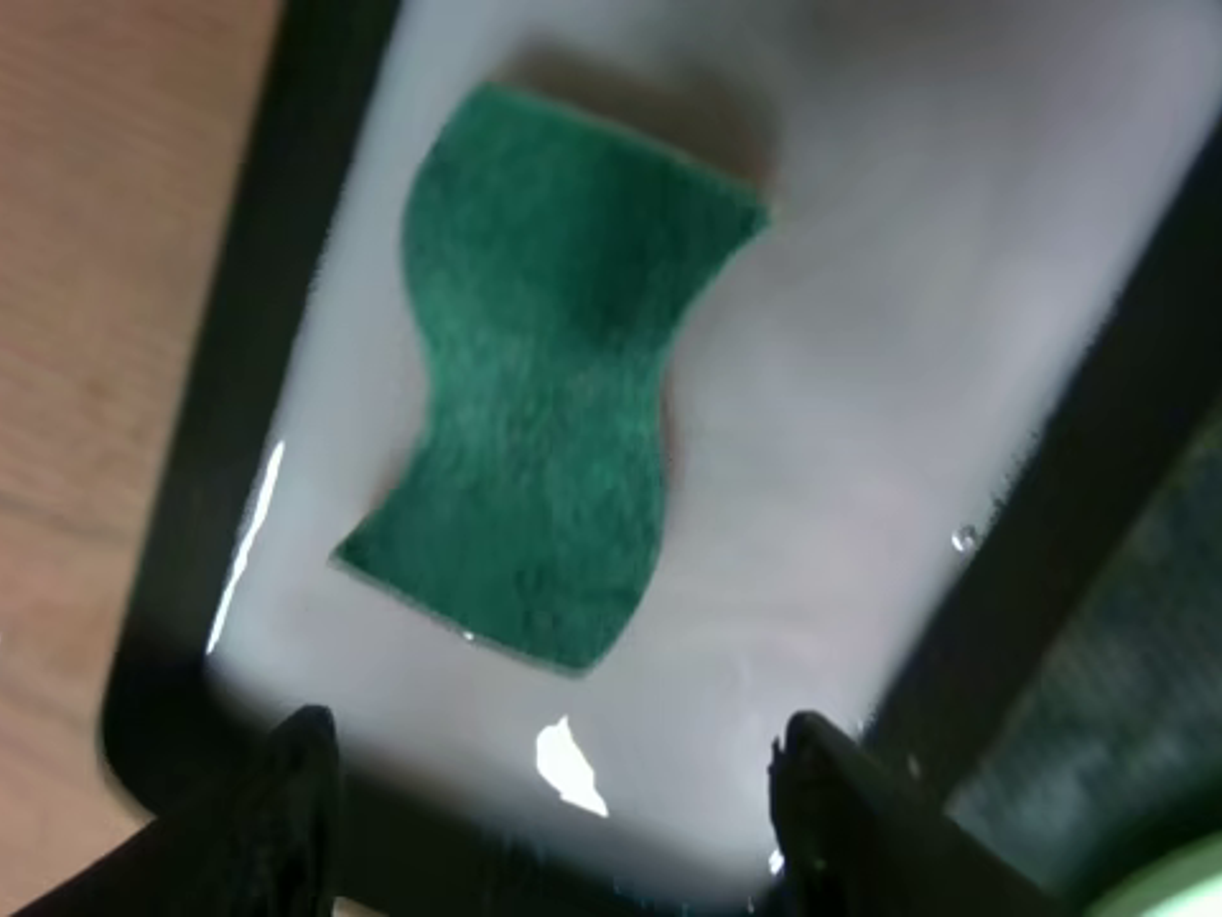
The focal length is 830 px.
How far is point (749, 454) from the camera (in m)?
0.200
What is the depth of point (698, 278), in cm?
16.7
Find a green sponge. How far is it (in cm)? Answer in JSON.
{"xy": [571, 227], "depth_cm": 16.3}
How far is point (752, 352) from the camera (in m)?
0.194
